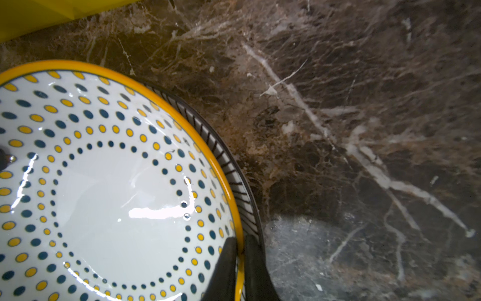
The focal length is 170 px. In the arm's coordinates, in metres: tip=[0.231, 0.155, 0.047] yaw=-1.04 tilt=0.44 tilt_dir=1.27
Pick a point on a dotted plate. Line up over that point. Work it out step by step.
Dotted plate: pixel (104, 195)
Going straight down, the gripper lands at: (238, 245)
Offset right in the picture ≈ -0.114 m
Offset up in the picture ≈ 0.011 m
Picture right, in the arm's axes = (cos(yaw), sin(yaw)) = (cos(-1.04), sin(-1.04)) = (0.506, -0.862)
Picture up, in the arm's axes = (-sin(yaw), cos(yaw)) = (0.862, 0.506)
Move = offset right × picture right + offset up × picture up = -0.114 × (0.506, -0.862) + 0.011 × (0.862, 0.506) = (-0.048, 0.104) m
Goal = tip + move = (0.231, 0.155) + (-0.048, 0.104) = (0.183, 0.259) m
Length of the move = √((-0.048)² + 0.104²) = 0.115 m
Lined up before moving (within 0.02 m)? 0.115 ≥ 0.02, so no
